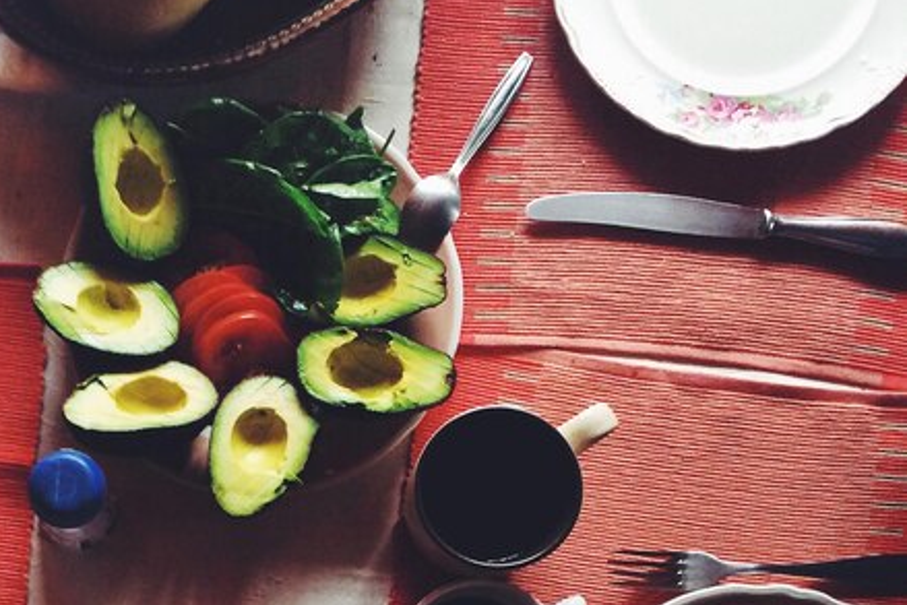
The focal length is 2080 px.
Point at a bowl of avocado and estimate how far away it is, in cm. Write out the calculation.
Location: (251, 300)
Edges: (89, 143), (408, 432)
Size in the image = √((408 − 89)² + (432 − 143)²) = 430 px
Physical size ≈ 23.6 cm
Depth = focal length × physical size ÷ size in the image = 2080 × 23.6 ÷ 430 = 114.2 cm
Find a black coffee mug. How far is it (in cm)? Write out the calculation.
Location: (498, 486)
Edges: (416, 542), (614, 414)
Size in the image = √((614 − 416)² + (542 − 414)²) = 236 px
Physical size ≈ 13.3 cm
Depth = focal length × physical size ÷ size in the image = 2080 × 13.3 ÷ 236 = 117.2 cm
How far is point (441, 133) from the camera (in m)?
1.247
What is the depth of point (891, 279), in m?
1.254
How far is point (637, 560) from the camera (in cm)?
123.1
